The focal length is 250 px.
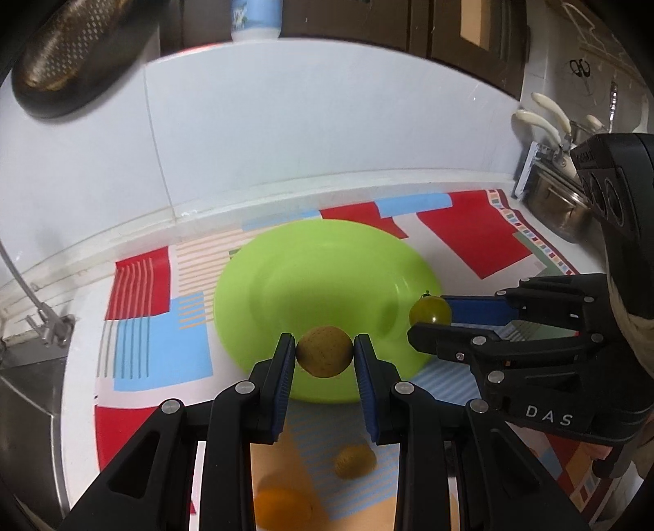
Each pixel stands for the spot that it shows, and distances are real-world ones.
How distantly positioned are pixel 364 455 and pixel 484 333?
103 millimetres

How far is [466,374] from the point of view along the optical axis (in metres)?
0.186

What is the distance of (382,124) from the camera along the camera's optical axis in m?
0.291

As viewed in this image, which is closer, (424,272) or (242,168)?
(424,272)

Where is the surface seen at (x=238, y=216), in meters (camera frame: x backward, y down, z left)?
(-0.296, -0.076, 0.107)

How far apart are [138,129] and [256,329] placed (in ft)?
0.829

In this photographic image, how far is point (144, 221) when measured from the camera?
256 mm

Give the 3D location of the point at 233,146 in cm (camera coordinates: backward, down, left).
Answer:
(-24.7, -15.1, 10.5)

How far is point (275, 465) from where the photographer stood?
0.448 feet

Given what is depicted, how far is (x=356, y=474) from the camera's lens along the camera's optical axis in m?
0.121

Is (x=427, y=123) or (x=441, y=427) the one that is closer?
(x=441, y=427)

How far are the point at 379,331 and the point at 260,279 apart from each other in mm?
126

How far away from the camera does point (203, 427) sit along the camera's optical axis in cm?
6.1

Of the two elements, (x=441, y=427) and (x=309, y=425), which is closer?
(x=441, y=427)

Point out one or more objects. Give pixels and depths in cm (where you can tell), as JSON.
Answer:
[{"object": "worktop", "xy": [78, 368]}, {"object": "brownish speckled fruit", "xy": [324, 351], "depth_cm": 11.3}, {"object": "small brownish fruit", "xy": [354, 462], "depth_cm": 12.4}]

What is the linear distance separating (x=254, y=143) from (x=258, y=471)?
319 millimetres

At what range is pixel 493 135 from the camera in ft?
1.177

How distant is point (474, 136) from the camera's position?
34.9 centimetres
